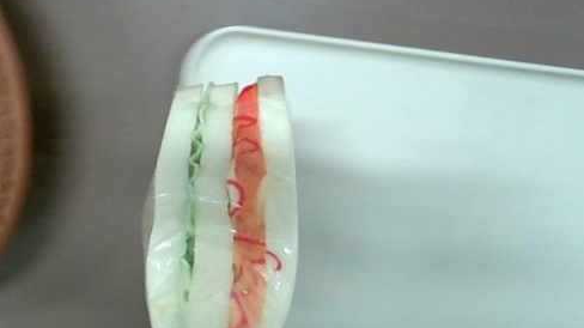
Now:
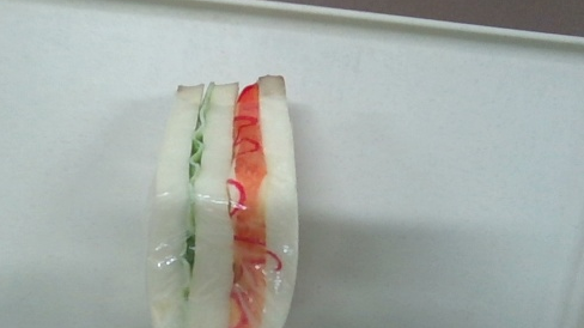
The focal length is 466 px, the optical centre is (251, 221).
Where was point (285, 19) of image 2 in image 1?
[492, 67]
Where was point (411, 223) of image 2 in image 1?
[565, 220]
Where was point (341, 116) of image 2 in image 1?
[524, 140]
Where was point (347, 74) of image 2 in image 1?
[534, 109]
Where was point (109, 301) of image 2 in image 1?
[331, 268]
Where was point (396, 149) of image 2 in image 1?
[563, 165]
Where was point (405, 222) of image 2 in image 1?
[560, 219]
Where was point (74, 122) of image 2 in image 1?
[323, 139]
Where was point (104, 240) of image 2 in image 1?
[333, 224]
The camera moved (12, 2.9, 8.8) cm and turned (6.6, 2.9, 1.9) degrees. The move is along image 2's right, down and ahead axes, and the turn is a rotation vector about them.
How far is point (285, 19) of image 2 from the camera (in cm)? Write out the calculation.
Match in image 1: (492, 67)
Lens distortion: small
With the camera's turn undone = (492, 67) rotated by (-6.6, -2.9, -1.9) degrees = (452, 120)
Parallax in x = 452 - 285 = 167 px
Pixels from centre = 452 - 251 = 201 px
Depth = (focal length · move right - pixels from centre · move ahead) / parallax = (466 · 12 - 201 · 8.8) / 167 = (5592 - 1768.8) / 167 = 3823.2 / 167 = 22.9 cm
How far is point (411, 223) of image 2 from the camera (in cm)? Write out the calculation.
Match in image 1: (565, 220)
Lens distortion: small
With the camera's turn undone = (565, 220) rotated by (-6.6, -2.9, -1.9) degrees = (534, 263)
Parallax in x = 534 - 411 = 123 px
Pixels from centre = 534 - 251 = 283 px
Depth = (focal length · move right - pixels from centre · move ahead) / parallax = (466 · 12 - 283 · 8.8) / 123 = (5592 - 2490.4) / 123 = 3101.6 / 123 = 25.2 cm
